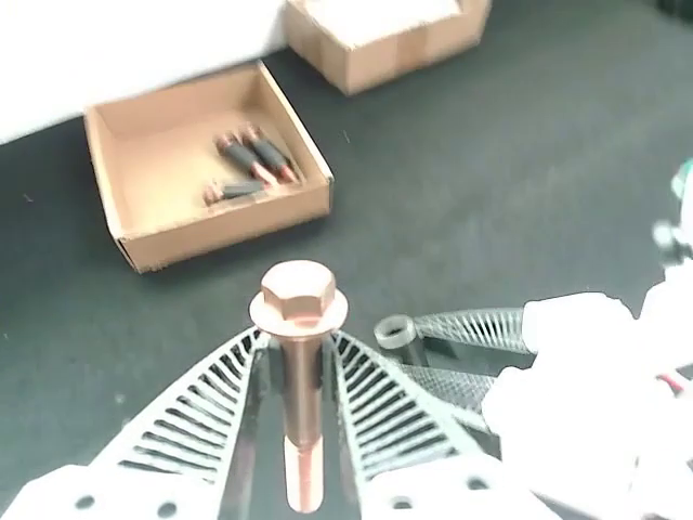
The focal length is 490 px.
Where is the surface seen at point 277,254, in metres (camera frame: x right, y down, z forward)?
(-0.042, 0.001, 0.354)

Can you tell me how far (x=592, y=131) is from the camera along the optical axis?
458 millimetres

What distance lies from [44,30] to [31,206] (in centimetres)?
14.1

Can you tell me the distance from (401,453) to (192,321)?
0.255m

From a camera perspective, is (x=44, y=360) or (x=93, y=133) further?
(x=93, y=133)

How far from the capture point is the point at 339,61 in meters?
0.457

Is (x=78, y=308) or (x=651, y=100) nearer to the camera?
(x=78, y=308)

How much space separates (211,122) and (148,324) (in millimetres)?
193

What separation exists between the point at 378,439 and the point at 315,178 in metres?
0.294

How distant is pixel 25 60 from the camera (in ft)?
1.275

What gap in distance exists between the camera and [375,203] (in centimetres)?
39.2

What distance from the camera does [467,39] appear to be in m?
0.531

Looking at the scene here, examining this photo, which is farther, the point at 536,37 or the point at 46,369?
the point at 536,37

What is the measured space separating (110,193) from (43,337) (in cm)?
10.0

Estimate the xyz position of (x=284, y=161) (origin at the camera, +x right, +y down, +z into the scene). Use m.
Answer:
(-0.042, -0.073, 0.396)

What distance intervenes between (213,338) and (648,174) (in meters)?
0.388

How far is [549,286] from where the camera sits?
0.357m

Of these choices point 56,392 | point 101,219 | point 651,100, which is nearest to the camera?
point 56,392

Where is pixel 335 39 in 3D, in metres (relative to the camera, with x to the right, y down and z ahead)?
(-0.001, -0.194, 0.449)

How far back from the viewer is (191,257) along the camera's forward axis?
1.128ft

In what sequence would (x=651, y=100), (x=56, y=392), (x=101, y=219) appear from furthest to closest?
(x=651, y=100)
(x=101, y=219)
(x=56, y=392)

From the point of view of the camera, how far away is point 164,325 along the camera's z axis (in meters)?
0.314

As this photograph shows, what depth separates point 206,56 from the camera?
48.5 cm
